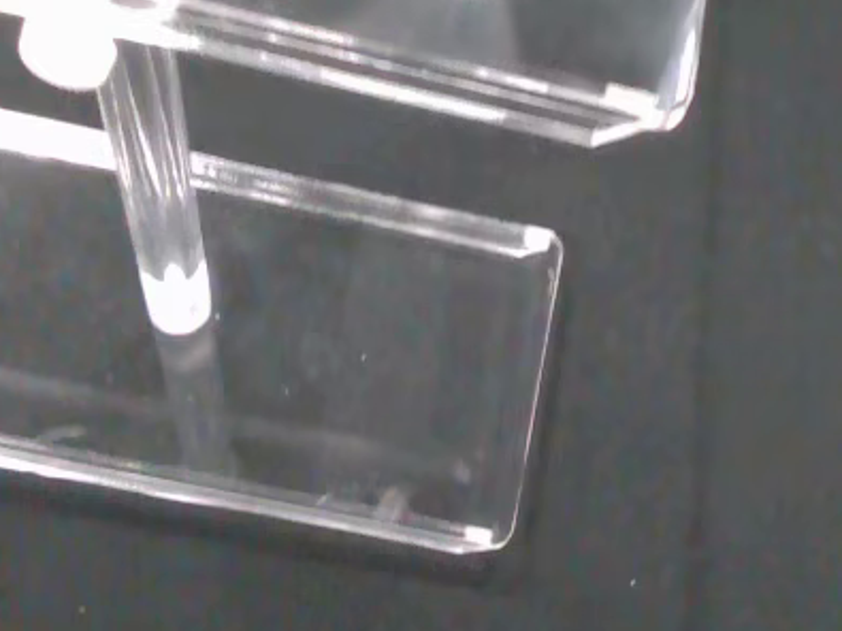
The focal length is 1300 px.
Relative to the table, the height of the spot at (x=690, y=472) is 0mm.
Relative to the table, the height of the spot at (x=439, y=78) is 185mm.
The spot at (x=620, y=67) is 187mm above the table.
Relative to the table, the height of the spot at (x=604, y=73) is 187mm.
